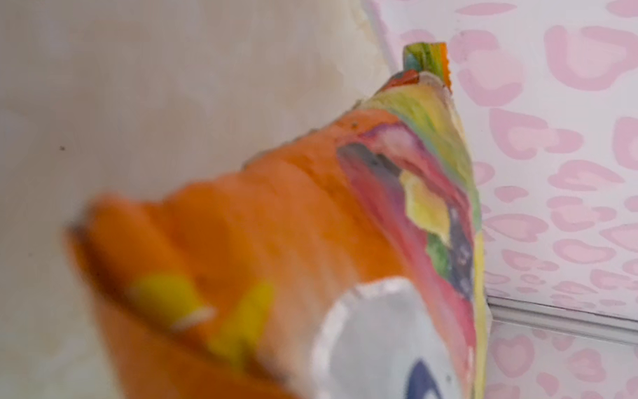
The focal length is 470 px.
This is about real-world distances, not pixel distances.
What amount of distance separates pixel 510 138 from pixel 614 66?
4.44 inches

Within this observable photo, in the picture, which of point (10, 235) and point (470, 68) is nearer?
point (10, 235)

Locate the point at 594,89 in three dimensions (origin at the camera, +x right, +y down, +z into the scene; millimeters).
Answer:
(201, -75, 318)

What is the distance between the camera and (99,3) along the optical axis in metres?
0.136

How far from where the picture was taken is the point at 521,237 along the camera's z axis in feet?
1.791

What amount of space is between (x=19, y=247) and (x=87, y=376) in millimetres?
40

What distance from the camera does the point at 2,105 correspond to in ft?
0.393

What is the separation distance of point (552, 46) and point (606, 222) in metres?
0.238

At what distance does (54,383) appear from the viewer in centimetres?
13.3

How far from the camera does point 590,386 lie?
2.191 ft

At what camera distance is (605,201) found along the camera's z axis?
0.421m

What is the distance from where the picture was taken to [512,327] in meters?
0.762

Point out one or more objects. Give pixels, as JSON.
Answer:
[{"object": "packet", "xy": [290, 253]}]

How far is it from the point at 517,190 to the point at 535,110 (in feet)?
0.406

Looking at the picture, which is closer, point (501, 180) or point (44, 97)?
point (44, 97)

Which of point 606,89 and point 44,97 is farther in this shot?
point 606,89

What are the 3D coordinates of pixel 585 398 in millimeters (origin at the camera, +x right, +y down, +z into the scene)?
(421, 295, 664)

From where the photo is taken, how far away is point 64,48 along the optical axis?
13.0cm
